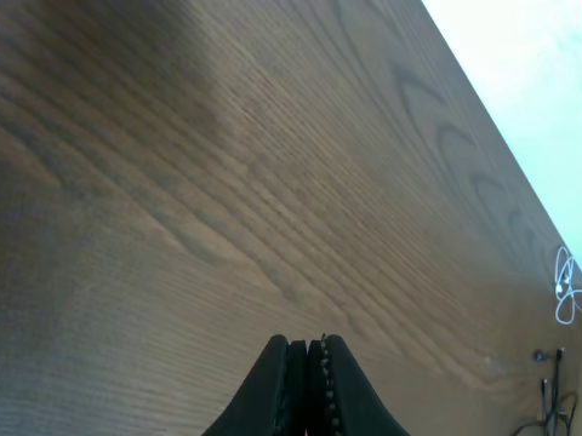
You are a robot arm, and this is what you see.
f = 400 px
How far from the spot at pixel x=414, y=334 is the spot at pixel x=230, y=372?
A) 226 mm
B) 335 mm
A
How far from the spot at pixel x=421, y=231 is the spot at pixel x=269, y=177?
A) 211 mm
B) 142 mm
A
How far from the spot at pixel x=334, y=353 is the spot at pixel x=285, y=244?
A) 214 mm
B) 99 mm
A
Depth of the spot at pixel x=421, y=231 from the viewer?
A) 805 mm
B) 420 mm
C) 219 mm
B
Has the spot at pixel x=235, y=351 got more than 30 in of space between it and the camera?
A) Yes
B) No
B
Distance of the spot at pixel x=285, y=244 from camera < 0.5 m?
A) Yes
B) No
A
